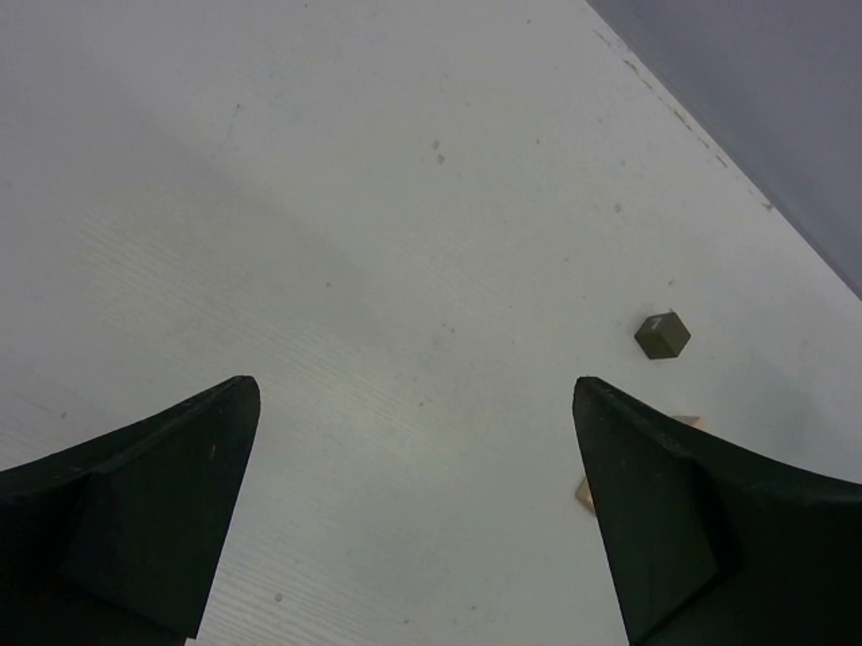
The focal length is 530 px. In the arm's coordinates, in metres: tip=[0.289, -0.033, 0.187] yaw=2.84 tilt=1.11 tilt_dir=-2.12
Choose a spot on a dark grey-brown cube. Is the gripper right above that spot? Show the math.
Dark grey-brown cube: at (663, 335)
Where the gripper would land: (279, 427)
Error right in the picture: about 0.307 m
Error up in the picture: about 0.079 m
Picture right, in the arm's axes = (cos(yaw), sin(yaw)) = (cos(2.84), sin(2.84)) = (-0.955, 0.297)
Picture up, in the arm's axes = (-sin(yaw), cos(yaw)) = (-0.297, -0.955)
Move = error right * picture right + error up * picture up = 0.307 * (-0.955, 0.297) + 0.079 * (-0.297, -0.955) = (-0.317, 0.016) m
Goal = tip + move = (0.289, -0.033) + (-0.317, 0.016) = (-0.028, -0.017) m
Distance to move = sqrt((-0.317)^2 + 0.016^2) = 0.317 m
Lined up (within 0.02 m)? 0.317 >= 0.02, so no
